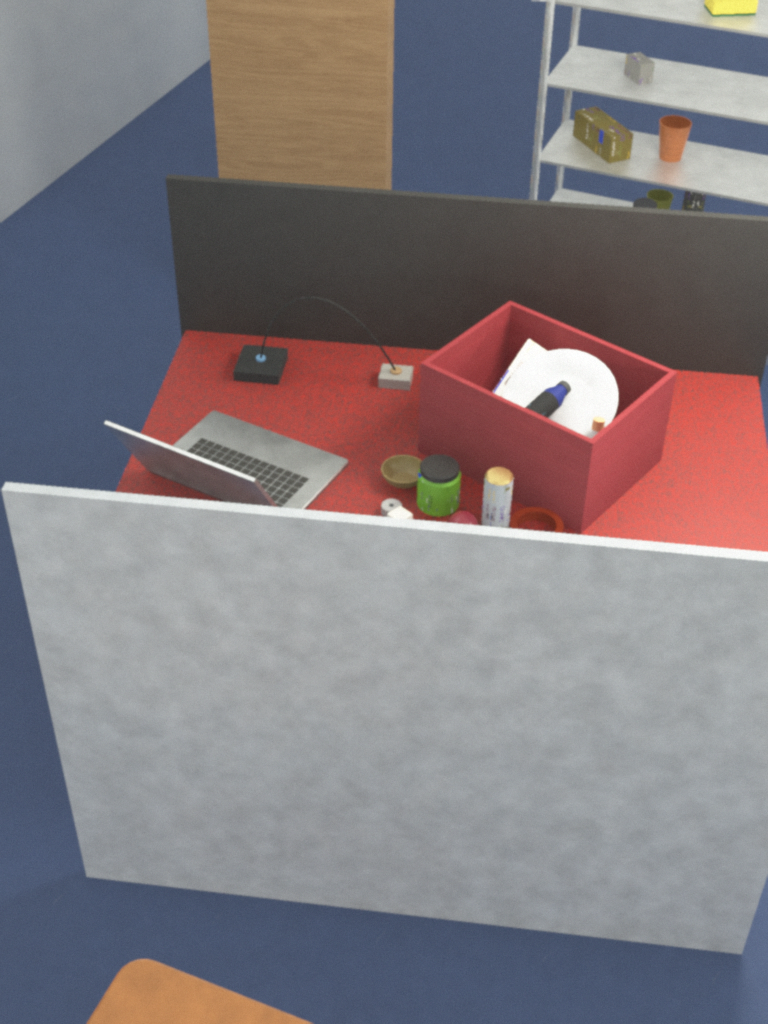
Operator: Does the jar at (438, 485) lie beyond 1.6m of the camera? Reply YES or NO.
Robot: YES.
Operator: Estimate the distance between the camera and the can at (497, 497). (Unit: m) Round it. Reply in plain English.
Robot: It's roughly 2.6m from the lens.
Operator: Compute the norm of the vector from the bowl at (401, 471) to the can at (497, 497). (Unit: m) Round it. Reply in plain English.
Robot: Around 0.3m.
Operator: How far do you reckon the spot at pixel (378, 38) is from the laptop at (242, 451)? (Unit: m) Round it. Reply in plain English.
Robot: Straight line: 1.5m.
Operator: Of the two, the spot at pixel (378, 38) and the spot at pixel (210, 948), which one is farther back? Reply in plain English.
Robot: The spot at pixel (378, 38) is the more distant one.
